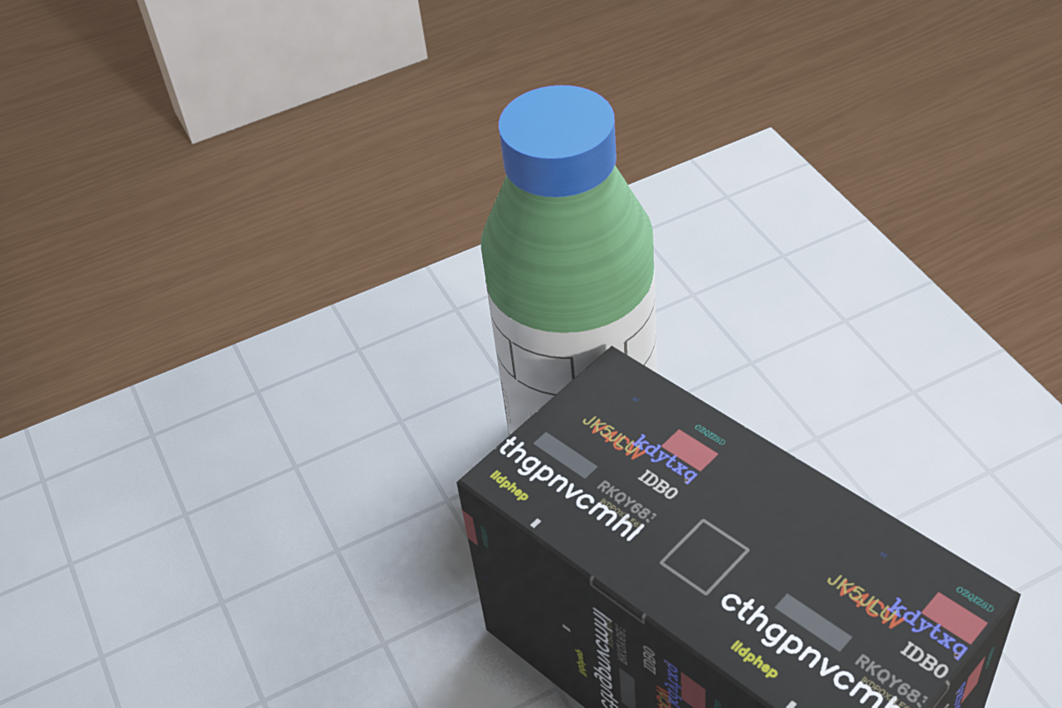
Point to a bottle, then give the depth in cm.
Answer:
[564,249], 37.0 cm

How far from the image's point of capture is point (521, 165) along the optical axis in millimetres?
358

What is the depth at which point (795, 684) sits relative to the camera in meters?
0.315

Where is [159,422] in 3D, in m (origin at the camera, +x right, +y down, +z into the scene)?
(-0.129, 0.024, 0.484)

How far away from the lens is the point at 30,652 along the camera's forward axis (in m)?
0.425

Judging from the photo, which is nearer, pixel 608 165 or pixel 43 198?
pixel 608 165

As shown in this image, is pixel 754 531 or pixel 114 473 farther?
pixel 114 473

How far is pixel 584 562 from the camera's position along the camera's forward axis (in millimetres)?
342

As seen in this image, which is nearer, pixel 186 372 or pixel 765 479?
pixel 765 479

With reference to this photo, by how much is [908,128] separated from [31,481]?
1.293m

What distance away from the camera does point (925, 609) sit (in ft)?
1.067

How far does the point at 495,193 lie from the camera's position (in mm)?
1562

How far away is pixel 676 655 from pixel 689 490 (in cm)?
4.4

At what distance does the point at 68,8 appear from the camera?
189.1cm

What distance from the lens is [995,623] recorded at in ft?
1.055

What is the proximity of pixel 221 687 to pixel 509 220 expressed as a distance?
163mm

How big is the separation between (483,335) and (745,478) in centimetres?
16.6

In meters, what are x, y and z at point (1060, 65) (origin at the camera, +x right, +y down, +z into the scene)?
(0.619, -0.338, 1.632)
